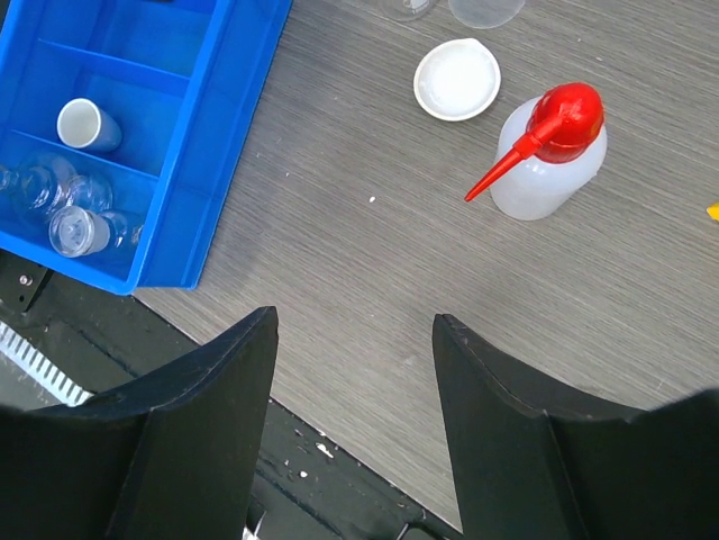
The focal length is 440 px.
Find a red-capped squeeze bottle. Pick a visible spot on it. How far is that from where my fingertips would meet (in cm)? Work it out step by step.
Where the fingertips would meet: pixel (352, 322), depth ≈ 14.9 cm
Red-capped squeeze bottle: pixel (553, 140), depth ≈ 21.1 cm
Forward = object depth - fingertip depth = 21.1 - 14.9 = 6.2 cm
Right of the fingertips ≈ 9.6 cm
Down from the fingertips ≈ -8.0 cm
Distance = √(forward² + right² + down²) = √(6.2² + 9.6² + (-8.0)²) = 13.9 cm
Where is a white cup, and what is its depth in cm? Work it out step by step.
Position in the image: (85, 128)
Edge pixels: (73, 147), (103, 111)
Size in the image = √((103 - 73)² + (147 - 111)²) = 47 px
Physical size ≈ 4.3 cm
Depth = focal length · physical size / size in the image = 440 · 4.3 / 47 = 40.3 cm
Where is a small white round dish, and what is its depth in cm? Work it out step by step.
Position in the image: (457, 78)
Edge pixels: (426, 111), (488, 50)
Size in the image = √((488 - 426)² + (111 - 50)²) = 87 px
Physical size ≈ 6.5 cm
Depth = focal length · physical size / size in the image = 440 · 6.5 / 87 = 32.9 cm
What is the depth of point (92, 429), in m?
0.049
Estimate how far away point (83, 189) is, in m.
0.384
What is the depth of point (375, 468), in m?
0.357
